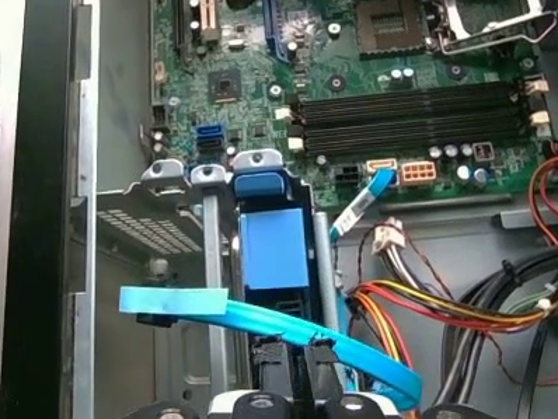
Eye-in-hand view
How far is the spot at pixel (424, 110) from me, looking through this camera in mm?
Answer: approx. 338 mm
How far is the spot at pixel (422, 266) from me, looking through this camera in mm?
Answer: approx. 332 mm
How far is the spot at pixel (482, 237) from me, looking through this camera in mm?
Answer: approx. 335 mm
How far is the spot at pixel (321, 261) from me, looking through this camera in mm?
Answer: approx. 196 mm
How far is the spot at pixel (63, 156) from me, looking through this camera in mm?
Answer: approx. 182 mm
